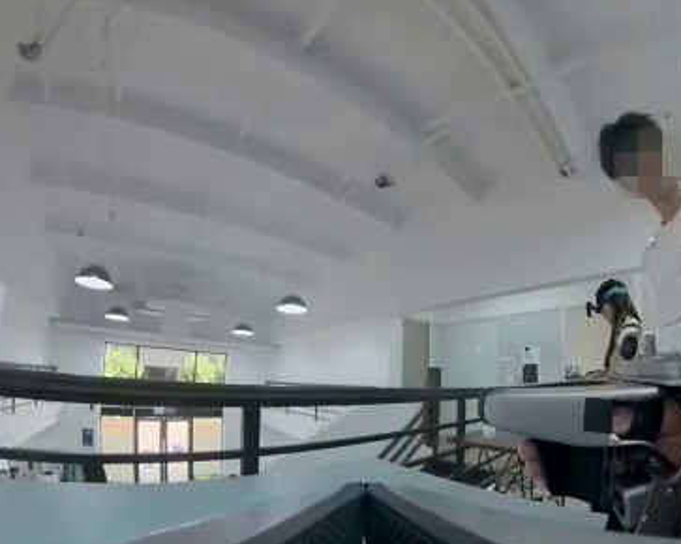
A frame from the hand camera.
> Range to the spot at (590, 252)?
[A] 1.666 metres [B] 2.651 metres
B
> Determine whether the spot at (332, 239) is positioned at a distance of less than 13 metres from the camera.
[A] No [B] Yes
B
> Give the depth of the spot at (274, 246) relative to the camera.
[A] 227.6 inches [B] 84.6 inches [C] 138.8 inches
A
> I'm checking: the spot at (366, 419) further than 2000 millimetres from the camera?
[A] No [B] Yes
B
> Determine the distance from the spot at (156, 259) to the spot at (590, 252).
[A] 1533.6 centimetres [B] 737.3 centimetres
B
